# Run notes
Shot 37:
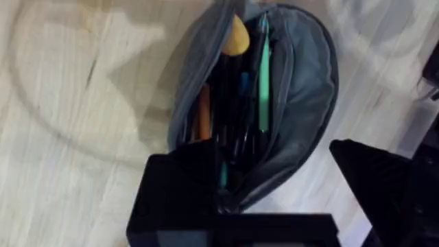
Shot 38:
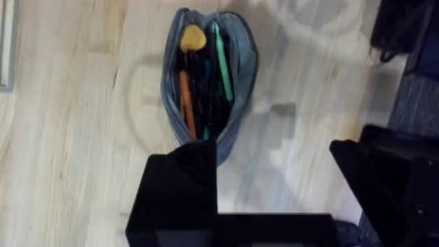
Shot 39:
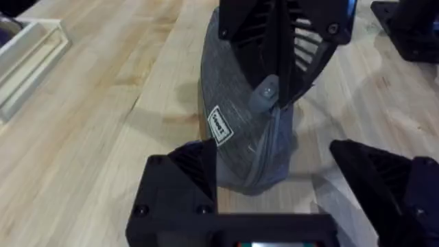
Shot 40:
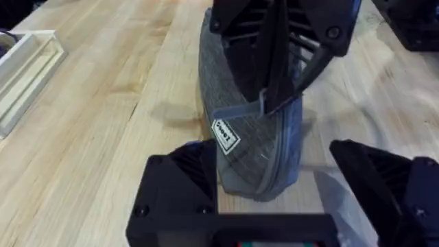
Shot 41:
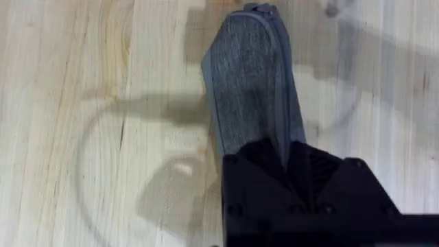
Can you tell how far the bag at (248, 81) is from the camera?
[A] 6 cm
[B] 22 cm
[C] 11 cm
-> [B] 22 cm
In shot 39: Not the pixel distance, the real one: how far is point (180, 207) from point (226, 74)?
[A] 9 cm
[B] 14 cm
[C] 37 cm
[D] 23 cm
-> [B] 14 cm
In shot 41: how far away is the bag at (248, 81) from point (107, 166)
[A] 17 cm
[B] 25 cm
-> [A] 17 cm
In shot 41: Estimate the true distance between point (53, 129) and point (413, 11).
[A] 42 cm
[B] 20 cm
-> [A] 42 cm
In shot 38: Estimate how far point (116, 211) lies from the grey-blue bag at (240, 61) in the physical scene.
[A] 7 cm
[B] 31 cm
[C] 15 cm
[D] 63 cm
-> [B] 31 cm
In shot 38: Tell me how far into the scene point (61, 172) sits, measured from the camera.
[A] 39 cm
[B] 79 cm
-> [A] 39 cm
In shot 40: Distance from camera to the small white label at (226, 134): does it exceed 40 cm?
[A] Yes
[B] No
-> [B] No
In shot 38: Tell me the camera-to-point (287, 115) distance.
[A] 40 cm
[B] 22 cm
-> [A] 40 cm
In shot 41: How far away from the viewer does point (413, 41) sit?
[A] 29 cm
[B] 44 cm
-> [A] 29 cm
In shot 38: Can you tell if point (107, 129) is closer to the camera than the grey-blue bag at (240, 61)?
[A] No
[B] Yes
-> [A] No
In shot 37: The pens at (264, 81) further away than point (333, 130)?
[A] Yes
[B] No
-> [B] No
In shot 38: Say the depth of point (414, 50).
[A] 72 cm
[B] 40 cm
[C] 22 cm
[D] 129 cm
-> [B] 40 cm
